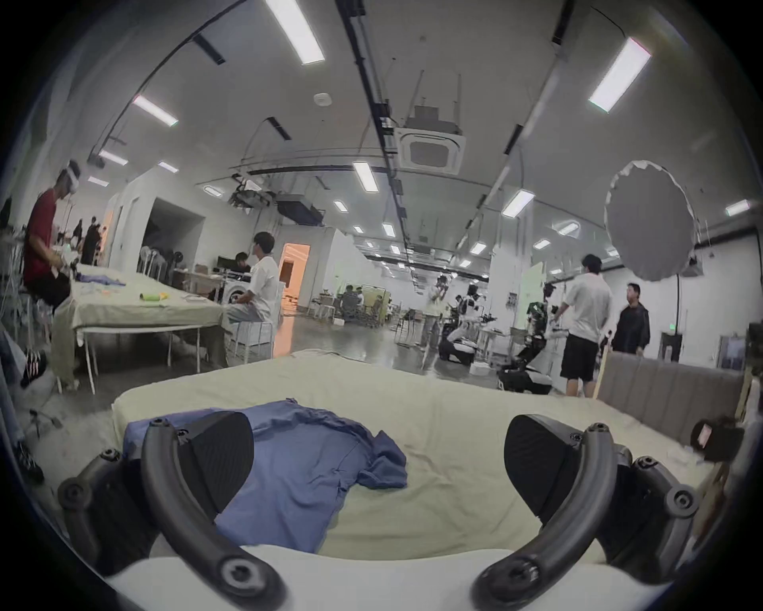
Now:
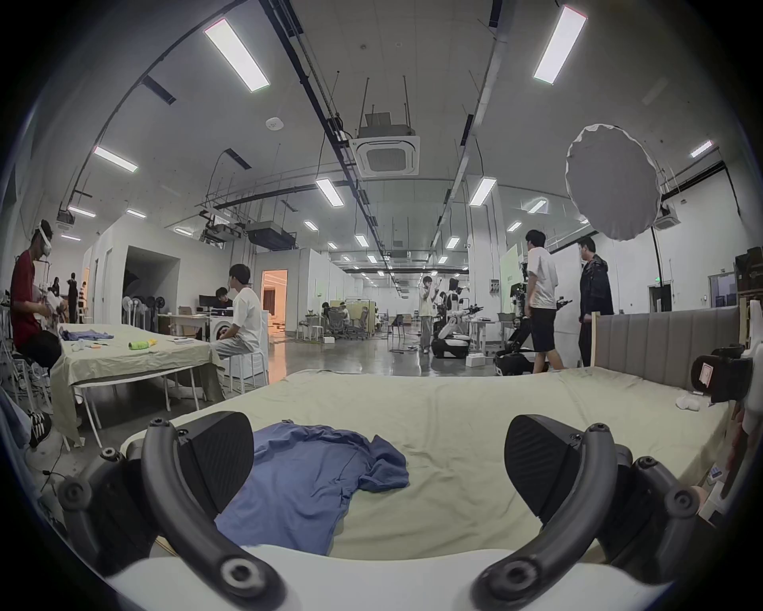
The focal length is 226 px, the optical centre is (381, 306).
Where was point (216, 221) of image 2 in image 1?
[247, 186]
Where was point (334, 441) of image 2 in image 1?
[336, 429]
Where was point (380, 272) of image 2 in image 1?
[401, 264]
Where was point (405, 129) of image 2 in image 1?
[452, 127]
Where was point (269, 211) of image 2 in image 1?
[302, 184]
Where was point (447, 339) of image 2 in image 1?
[455, 343]
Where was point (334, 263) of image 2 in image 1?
[356, 247]
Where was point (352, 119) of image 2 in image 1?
[401, 108]
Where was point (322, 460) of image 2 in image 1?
[322, 447]
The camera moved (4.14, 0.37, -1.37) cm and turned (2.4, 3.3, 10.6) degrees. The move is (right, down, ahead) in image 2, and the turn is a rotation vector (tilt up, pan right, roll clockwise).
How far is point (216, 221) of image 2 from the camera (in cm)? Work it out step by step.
Same point in image 1: (247, 186)
Lens distortion: too large to triangulate
Depth by eye ≈ 577.6 cm
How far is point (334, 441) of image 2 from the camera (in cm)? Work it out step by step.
Same point in image 1: (336, 429)
Lens distortion: too large to triangulate
Depth by eye ≈ 51.7 cm
